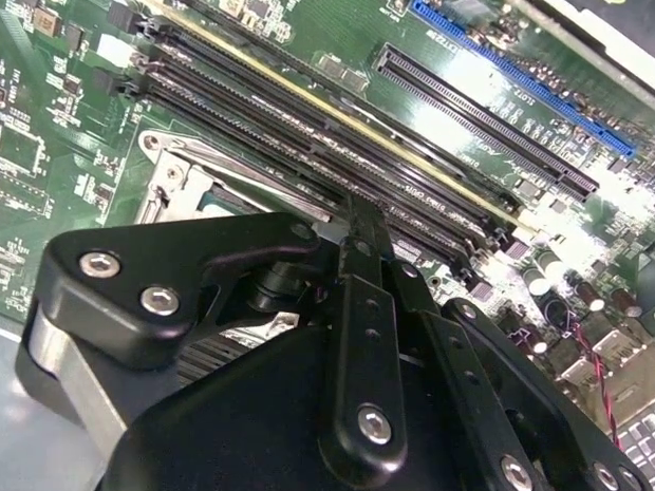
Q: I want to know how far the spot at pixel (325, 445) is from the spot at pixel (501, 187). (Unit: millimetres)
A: about 128 mm
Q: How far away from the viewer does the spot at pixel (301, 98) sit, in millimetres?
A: about 145 mm
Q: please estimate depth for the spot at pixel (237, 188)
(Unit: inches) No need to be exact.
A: about 6 in
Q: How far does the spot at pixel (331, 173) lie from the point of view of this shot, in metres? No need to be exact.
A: about 0.16 m
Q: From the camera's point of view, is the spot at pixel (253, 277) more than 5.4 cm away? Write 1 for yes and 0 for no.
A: 1
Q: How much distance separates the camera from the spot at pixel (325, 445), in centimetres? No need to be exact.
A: about 6 cm
